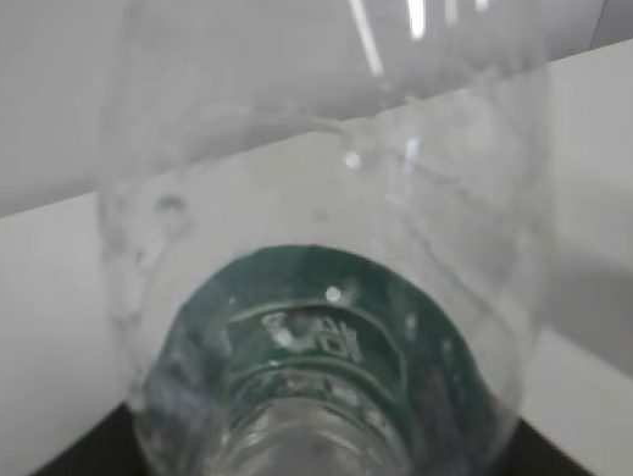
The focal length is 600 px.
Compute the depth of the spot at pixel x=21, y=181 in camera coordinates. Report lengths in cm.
30.3 cm.
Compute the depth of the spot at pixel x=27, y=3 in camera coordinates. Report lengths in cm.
26.2 cm.
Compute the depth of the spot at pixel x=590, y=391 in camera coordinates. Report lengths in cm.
21.4 cm.
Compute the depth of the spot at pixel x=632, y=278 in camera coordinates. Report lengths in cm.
27.2 cm.
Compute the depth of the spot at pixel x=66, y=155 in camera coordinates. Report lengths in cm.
31.2 cm.
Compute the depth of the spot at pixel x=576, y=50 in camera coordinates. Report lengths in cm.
69.6 cm.
